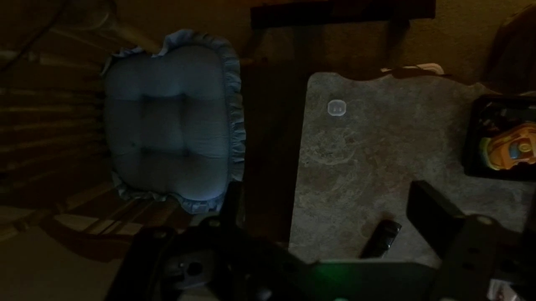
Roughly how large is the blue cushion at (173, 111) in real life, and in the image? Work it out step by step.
Actual span ≈ 46.9 cm
Endpoints: (167, 35), (181, 206)
Span in the image = √((181 - 167)² + (206 - 35)²) = 172 px
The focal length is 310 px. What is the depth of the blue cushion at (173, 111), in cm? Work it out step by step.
Distance = focal length × actual span / span in the image = 310 × 46.9 / 172 = 84.5 cm
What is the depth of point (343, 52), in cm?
120.6
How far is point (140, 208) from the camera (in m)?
0.856
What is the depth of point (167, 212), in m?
0.823
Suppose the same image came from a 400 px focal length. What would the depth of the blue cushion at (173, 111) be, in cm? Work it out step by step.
Distance = focal length × actual span / span in the image = 400 × 46.9 / 172 = 109.1 cm
